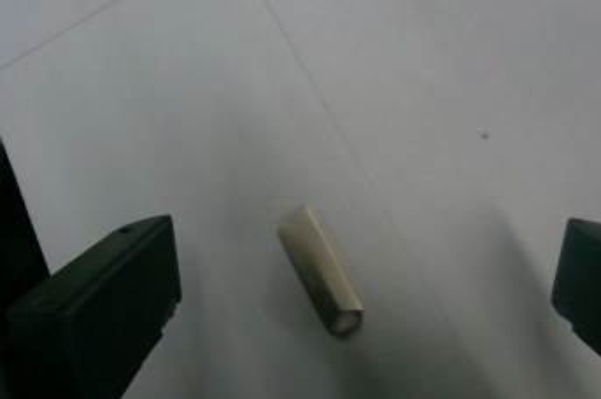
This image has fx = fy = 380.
> So how far away from us is the small metal sleeve near 321,266 in this picture in millimetres? A rough figure will do. Return JSON.
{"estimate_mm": 114}
> Before I go further, how long is the small metal sleeve near 321,266 in millimetres? A rough figure will do. Return JSON.
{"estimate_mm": 40}
> How wide is the small metal sleeve near 321,266 where the fingers would close on it in millimetres? A rough figure will do. Return JSON.
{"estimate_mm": 13}
